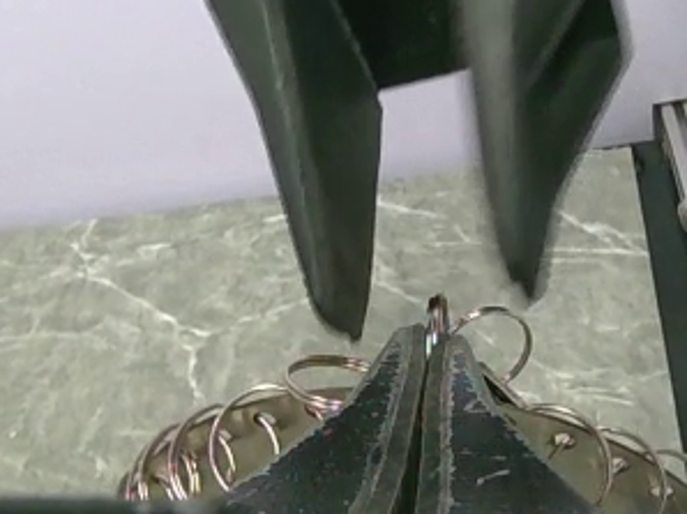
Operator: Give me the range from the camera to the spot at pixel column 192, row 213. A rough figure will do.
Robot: Depth: 32 inches.
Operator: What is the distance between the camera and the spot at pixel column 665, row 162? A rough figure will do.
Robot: 27 inches from the camera.
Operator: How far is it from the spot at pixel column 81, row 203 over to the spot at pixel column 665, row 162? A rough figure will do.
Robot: My estimate is 22 inches.
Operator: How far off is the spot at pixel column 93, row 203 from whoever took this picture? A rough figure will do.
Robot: About 36 inches from the camera.
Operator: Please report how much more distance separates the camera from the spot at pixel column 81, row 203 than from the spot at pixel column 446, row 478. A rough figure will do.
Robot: My estimate is 33 inches.
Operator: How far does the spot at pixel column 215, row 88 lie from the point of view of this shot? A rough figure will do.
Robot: It's about 32 inches away.
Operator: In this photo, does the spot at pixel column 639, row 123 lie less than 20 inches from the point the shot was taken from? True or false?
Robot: false
